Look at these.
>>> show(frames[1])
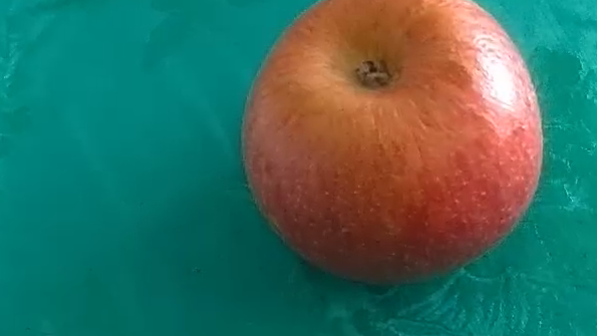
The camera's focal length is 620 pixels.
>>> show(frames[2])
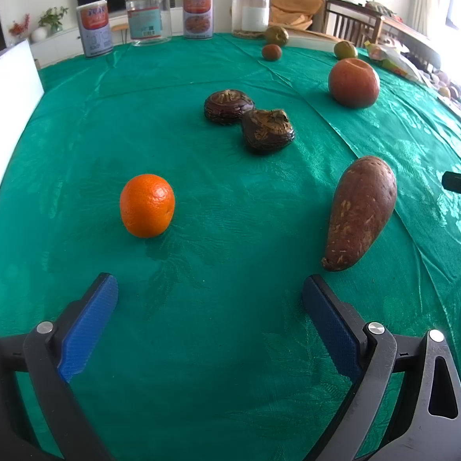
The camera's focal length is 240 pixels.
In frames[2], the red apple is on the right.
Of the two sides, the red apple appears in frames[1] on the right.
